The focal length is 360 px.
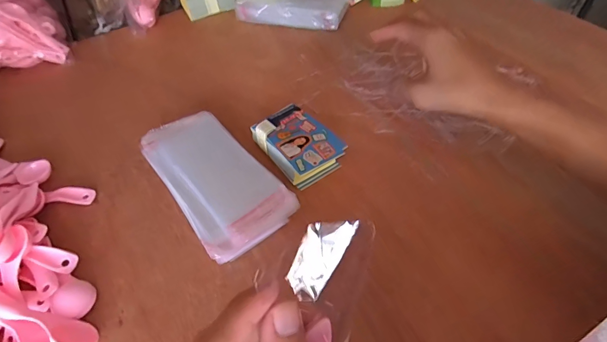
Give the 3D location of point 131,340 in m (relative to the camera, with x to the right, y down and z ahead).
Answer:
(-0.152, 0.150, 0.318)

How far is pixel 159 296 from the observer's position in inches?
13.50

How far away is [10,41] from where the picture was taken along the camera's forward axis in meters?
0.608

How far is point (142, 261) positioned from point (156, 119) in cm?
22.9

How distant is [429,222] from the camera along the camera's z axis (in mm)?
371

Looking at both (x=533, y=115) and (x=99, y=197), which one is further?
(x=99, y=197)

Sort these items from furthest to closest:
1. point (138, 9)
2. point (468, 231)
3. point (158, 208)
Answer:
point (138, 9)
point (158, 208)
point (468, 231)

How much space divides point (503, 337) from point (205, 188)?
12.32 inches

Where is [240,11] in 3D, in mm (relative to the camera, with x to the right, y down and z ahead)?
(-117, -295, 667)

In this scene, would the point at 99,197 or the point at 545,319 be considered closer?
the point at 545,319

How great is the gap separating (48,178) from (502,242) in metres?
0.515

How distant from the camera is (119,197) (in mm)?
425

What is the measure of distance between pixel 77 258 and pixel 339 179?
286mm

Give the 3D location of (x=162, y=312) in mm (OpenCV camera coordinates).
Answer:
(-131, 131, 335)

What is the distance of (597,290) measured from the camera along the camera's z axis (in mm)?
319

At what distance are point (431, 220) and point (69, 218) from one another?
1.307 ft

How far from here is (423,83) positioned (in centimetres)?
33.8

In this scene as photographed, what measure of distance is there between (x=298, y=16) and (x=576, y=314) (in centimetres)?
56.1

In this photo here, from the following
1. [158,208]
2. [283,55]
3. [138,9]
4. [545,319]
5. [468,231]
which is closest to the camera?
[545,319]

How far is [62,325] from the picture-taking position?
307 millimetres

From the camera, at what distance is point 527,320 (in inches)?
12.07

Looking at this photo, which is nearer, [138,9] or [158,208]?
[158,208]

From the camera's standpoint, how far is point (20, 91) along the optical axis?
60.5 centimetres
